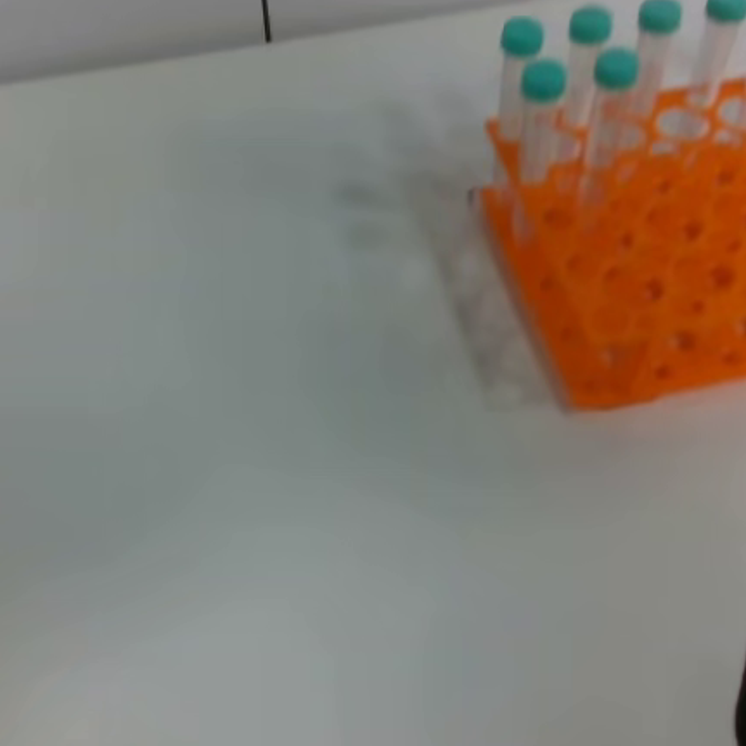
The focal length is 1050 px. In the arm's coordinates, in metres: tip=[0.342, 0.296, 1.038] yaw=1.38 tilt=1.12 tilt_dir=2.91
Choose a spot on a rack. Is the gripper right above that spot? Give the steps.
Rack: pixel (691, 248)
Spot straight below the gripper: below the picture
Gap right in the picture: about 0.182 m
Gap up in the picture: about 0.309 m
Picture right, in the arm's axes = (cos(yaw), sin(yaw)) = (cos(1.38), sin(1.38)) = (0.190, 0.982)
Picture up, in the arm's axes = (-sin(yaw), cos(yaw)) = (-0.982, 0.190)
Move = gap right * picture right + gap up * picture up = 0.182 * (0.190, 0.982) + 0.309 * (-0.982, 0.190) = (-0.269, 0.237) m
Goal = tip + move = (0.342, 0.296) + (-0.269, 0.237) = (0.073, 0.533) m
Distance to move = sqrt((-0.269)^2 + 0.237^2) = 0.359 m
Lined up (within 0.02 m)? 0.359 >= 0.02, so no
